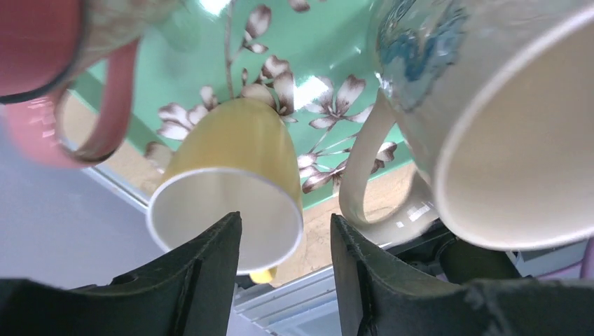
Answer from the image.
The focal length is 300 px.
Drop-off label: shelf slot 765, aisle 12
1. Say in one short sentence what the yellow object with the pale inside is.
It is a mug.
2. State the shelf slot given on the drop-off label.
Shelf slot 765
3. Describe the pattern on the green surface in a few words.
Flowers on stems
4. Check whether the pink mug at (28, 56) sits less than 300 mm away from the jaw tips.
Yes
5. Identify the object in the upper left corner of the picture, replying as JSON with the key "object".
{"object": "mug"}
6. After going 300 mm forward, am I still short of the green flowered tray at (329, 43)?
No
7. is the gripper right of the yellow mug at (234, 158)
Yes
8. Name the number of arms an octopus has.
Eight arms
